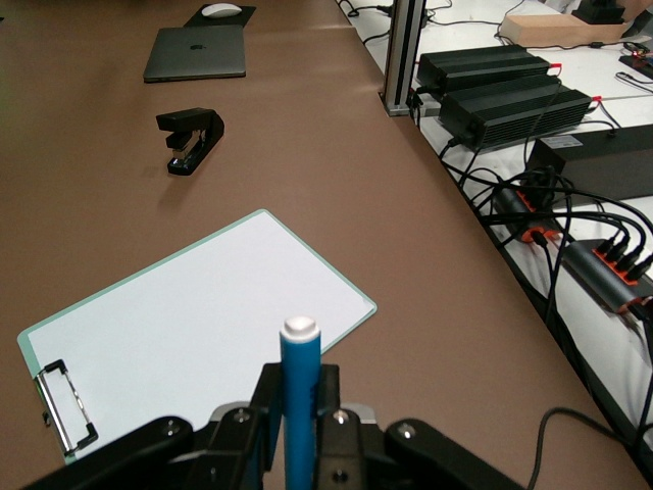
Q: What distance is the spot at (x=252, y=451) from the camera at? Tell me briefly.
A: Estimated at 10.3 cm.
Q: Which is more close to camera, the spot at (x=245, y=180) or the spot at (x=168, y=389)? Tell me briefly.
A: The spot at (x=168, y=389), by the look of it.
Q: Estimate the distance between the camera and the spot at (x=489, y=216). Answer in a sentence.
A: It's about 53.5 cm away.
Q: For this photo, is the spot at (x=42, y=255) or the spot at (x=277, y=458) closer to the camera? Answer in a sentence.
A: It's the spot at (x=277, y=458).
